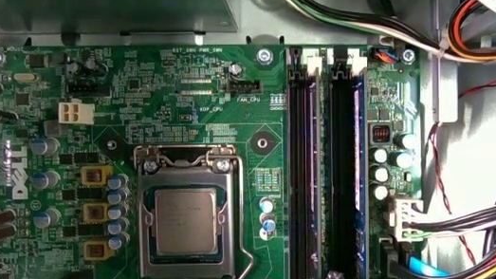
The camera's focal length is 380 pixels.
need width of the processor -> 3.0 cm
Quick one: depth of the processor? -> 18.3 cm
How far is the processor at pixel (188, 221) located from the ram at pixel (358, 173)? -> 8.5 cm
